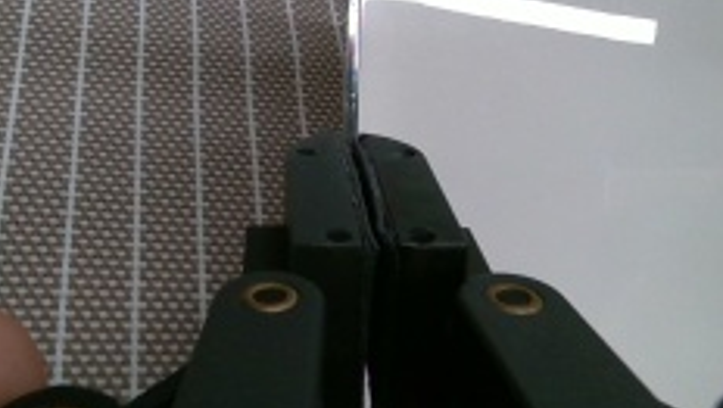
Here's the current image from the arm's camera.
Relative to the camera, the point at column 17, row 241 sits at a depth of 12.0 cm.
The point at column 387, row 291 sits 7.9 cm from the camera.
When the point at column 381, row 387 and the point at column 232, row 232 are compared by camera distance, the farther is the point at column 232, row 232.
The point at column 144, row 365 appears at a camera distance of 12.0 cm.
